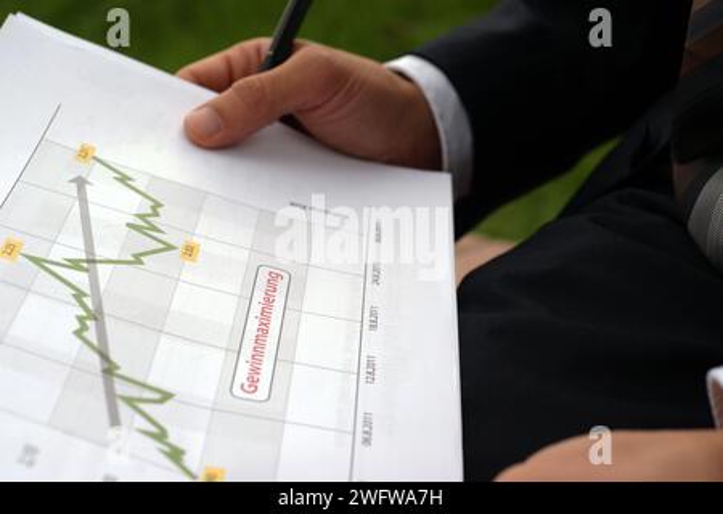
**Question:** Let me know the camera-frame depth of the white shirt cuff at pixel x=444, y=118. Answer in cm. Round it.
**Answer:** Looks like 66 cm.

